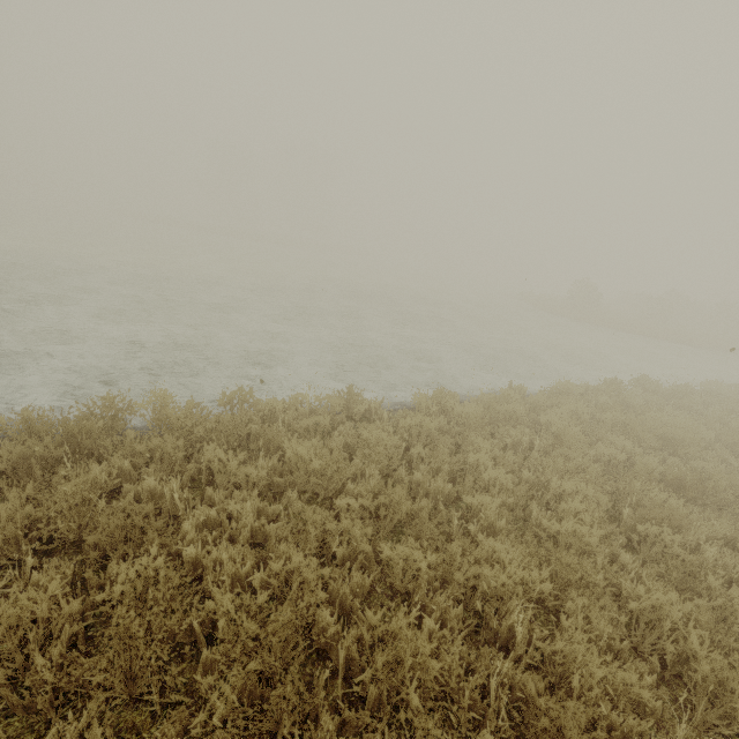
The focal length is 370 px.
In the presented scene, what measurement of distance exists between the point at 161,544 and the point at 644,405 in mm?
10911

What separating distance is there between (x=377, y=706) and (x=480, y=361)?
11.0 meters

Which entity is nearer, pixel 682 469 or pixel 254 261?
pixel 682 469

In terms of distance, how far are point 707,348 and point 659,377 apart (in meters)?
13.9

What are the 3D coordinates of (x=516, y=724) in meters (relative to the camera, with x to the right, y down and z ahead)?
(1.12, 2.70, 2.81)

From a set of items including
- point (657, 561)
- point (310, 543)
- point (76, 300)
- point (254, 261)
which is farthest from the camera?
point (254, 261)

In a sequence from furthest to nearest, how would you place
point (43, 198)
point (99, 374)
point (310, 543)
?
point (43, 198)
point (99, 374)
point (310, 543)

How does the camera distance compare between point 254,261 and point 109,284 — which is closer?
point 109,284

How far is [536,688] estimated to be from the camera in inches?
106

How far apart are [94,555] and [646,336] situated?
30.4 metres

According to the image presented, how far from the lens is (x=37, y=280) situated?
42.9 ft

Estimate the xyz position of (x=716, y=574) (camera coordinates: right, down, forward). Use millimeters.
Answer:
(3804, 2247, 4051)

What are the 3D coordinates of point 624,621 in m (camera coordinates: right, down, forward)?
(2.40, 2.38, 3.49)

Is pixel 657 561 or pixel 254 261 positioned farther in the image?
pixel 254 261

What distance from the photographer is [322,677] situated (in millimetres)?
2771

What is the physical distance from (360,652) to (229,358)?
7.55 metres

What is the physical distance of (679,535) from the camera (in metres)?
4.83

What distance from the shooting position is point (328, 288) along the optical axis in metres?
22.1

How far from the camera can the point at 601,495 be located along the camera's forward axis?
5246 mm

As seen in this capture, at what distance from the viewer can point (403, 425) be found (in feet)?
19.5

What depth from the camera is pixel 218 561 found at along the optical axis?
3426mm
